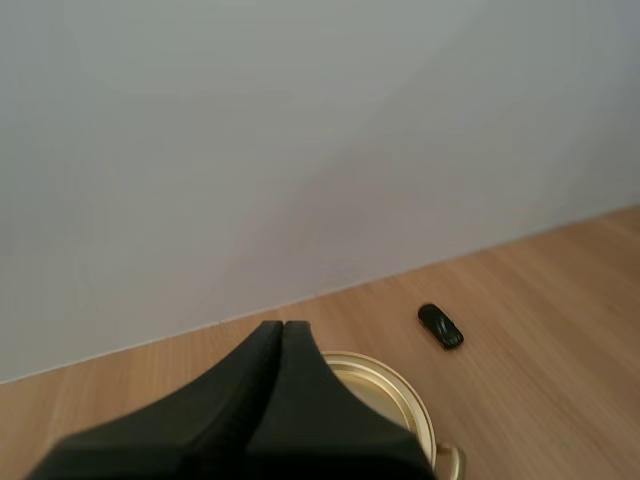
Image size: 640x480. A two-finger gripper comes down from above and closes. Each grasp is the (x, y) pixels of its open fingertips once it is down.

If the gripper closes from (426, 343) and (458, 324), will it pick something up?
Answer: Yes

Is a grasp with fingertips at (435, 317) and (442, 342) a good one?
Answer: No

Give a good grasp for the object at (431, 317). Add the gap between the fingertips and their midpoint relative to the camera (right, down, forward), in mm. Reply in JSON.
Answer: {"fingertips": [[411, 331], [467, 328]], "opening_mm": 70, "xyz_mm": [140, 114, 487]}

